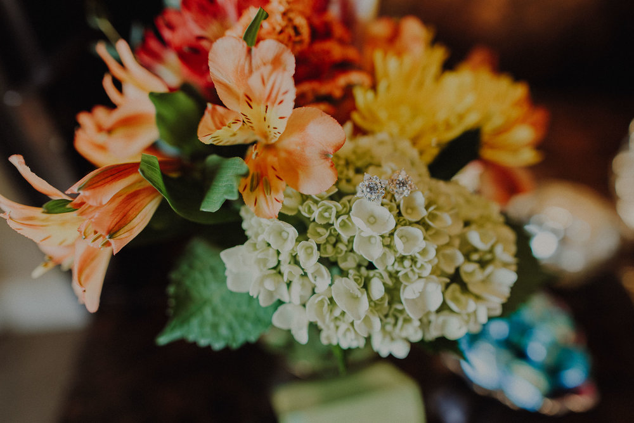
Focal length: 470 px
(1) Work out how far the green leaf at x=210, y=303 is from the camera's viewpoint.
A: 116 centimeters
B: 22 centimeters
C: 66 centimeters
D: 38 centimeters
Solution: B
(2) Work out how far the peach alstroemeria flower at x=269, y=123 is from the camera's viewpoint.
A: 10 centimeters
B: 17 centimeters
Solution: B
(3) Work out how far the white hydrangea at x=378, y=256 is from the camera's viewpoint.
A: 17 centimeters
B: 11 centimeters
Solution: A
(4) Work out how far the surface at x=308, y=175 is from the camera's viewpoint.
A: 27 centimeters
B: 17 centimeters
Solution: B
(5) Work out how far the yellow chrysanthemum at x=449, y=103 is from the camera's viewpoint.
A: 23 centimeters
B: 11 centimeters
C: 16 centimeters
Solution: A
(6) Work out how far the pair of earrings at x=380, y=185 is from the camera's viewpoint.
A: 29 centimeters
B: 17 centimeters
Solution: B
